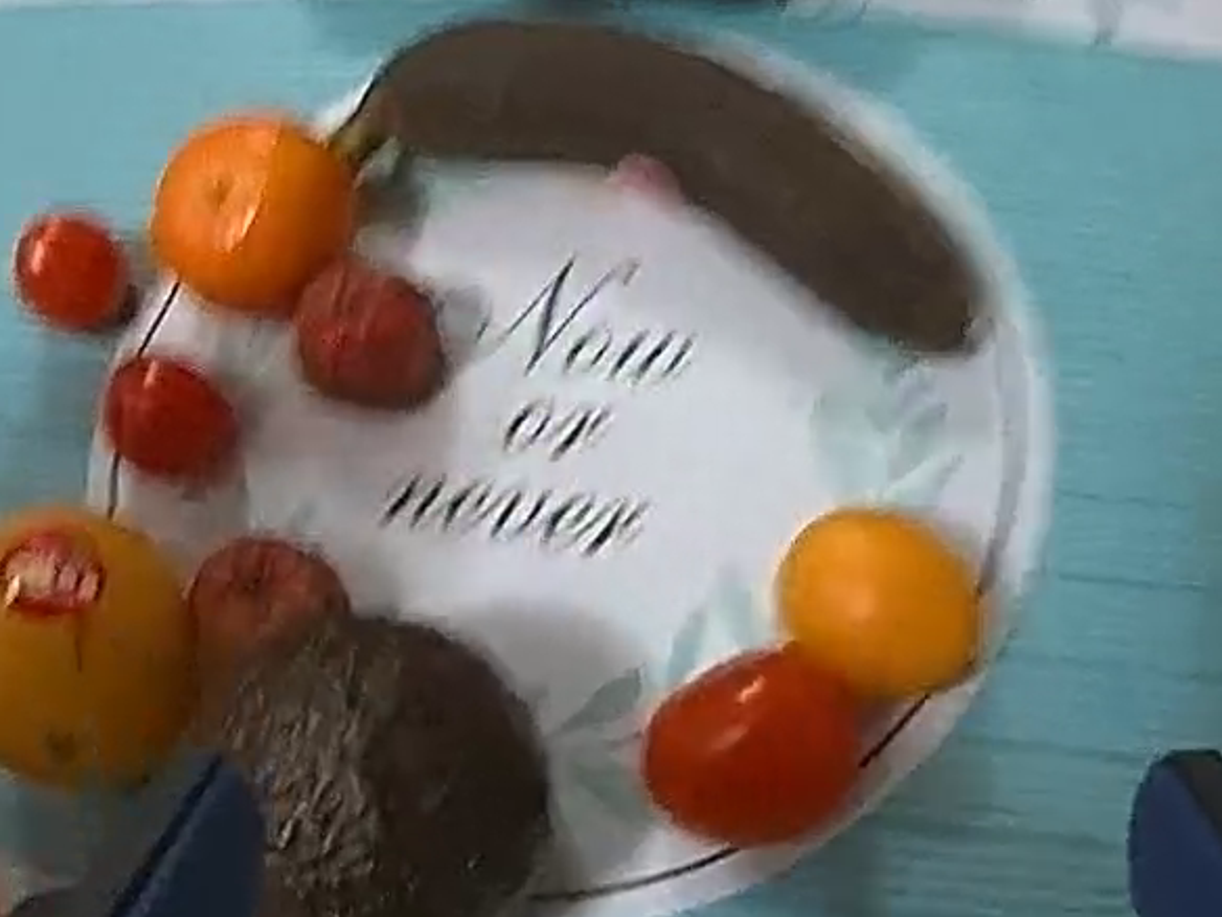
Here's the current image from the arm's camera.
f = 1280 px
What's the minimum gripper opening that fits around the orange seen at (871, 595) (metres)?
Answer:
0.037
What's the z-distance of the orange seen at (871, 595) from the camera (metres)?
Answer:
0.210
